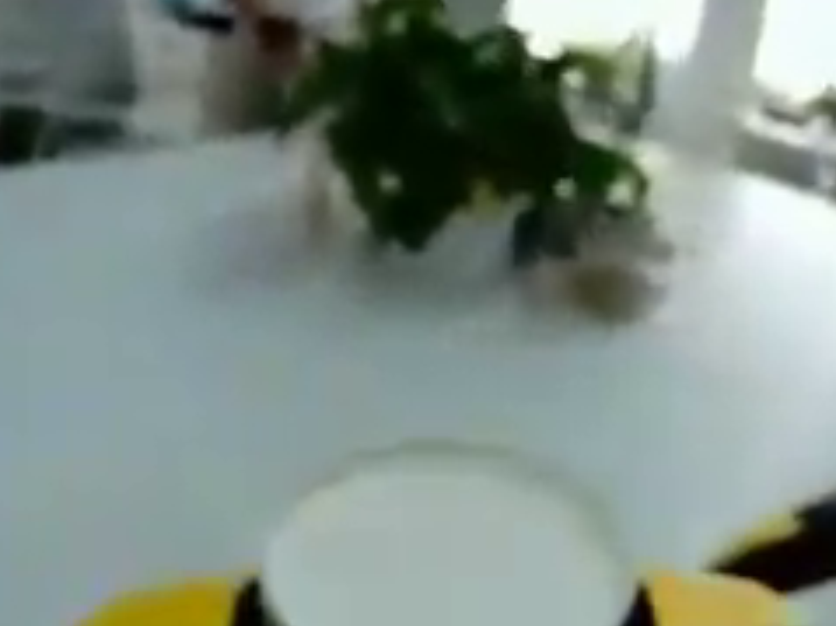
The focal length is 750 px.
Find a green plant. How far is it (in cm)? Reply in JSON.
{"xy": [442, 120], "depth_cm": 68.1}
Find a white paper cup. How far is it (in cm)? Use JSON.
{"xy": [442, 589], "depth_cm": 9.2}
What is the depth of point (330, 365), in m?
0.641
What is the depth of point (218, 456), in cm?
49.7
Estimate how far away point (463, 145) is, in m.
0.718
